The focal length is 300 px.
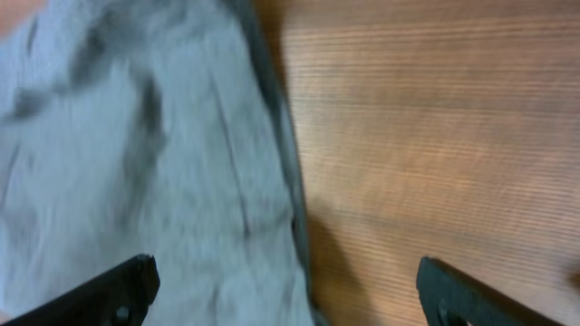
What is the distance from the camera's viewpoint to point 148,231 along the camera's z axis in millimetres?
225

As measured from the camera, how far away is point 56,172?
265 millimetres

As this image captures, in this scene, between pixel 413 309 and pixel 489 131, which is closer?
pixel 489 131

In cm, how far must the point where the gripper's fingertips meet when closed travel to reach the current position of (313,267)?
8.2

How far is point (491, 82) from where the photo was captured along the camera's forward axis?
4.91 inches

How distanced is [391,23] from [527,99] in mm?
66

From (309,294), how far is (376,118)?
0.357 ft

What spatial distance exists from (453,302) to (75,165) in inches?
11.37

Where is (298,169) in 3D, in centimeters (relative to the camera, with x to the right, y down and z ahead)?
(0.6, 0.4, 16.7)

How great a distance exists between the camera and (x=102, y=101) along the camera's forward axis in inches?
8.99

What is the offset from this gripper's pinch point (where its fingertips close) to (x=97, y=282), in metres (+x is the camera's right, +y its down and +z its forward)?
(-0.045, -0.006, -0.025)

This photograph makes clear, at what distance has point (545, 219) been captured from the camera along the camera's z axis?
0.123 m

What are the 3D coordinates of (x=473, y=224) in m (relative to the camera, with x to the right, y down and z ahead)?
(0.086, 0.029, 0.134)

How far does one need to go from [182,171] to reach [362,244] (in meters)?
0.128

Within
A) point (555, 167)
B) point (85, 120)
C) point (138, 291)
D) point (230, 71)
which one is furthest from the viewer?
point (85, 120)

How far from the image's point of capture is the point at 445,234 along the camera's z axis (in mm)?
140

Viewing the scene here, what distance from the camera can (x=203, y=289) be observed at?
0.685 ft

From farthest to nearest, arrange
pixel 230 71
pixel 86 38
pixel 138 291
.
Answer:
pixel 86 38 → pixel 230 71 → pixel 138 291

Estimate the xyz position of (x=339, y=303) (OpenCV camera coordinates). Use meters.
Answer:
(0.030, 0.081, 0.167)

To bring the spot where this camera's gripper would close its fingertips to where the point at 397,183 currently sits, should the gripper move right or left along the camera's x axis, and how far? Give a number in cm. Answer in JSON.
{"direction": "right", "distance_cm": 5.5}

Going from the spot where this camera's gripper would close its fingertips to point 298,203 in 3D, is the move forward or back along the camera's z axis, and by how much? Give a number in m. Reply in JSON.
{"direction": "forward", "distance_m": 0.075}

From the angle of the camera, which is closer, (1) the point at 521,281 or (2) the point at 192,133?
(1) the point at 521,281

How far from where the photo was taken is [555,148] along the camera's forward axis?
11.9 centimetres

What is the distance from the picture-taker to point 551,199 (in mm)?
121

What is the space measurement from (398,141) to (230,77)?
0.104 meters

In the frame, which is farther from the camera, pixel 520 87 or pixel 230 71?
pixel 230 71
